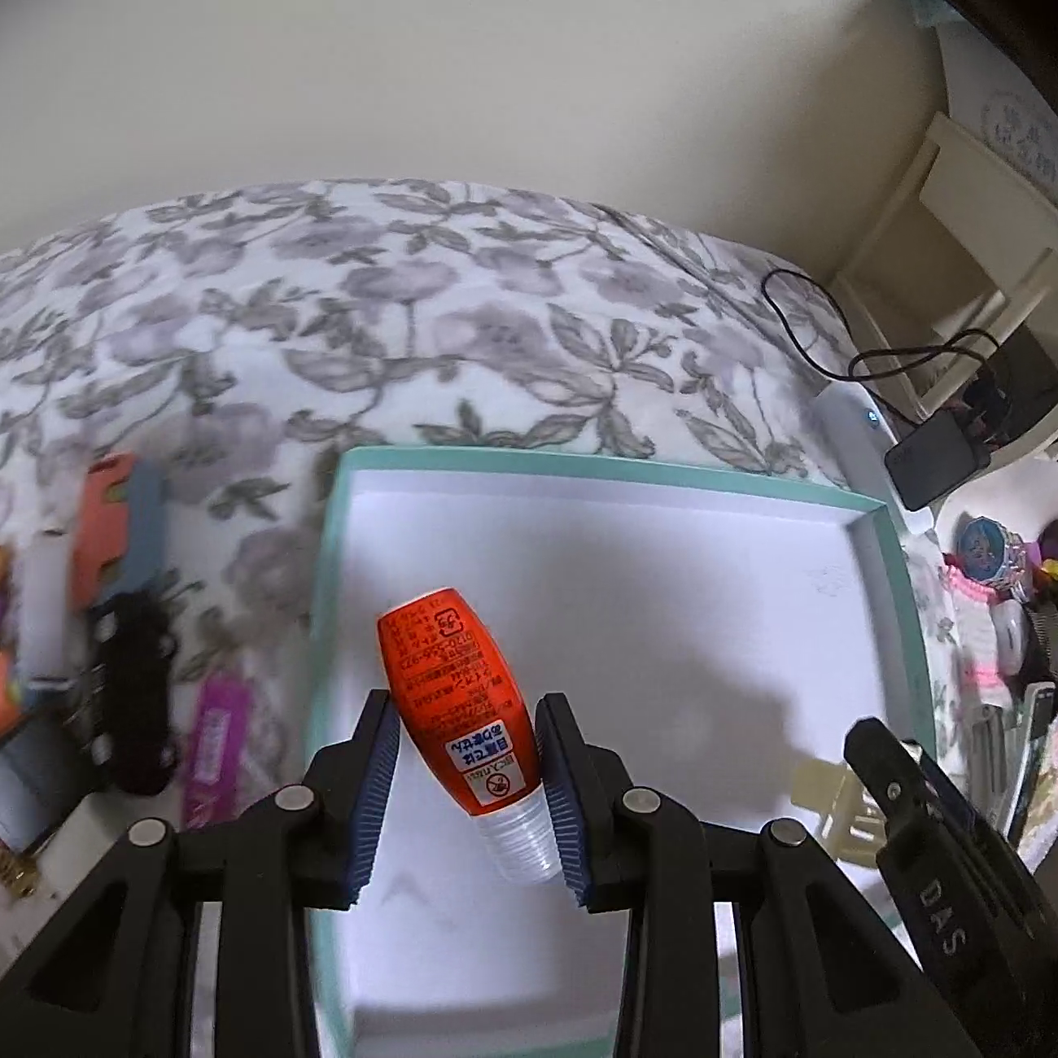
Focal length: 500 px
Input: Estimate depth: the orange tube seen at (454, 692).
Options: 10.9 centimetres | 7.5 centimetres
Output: 10.9 centimetres
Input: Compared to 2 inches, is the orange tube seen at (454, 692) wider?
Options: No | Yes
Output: No
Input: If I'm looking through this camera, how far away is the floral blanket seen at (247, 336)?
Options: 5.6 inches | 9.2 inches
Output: 9.2 inches
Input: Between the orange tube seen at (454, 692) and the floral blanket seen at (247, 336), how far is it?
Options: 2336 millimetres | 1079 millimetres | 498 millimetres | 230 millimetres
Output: 230 millimetres
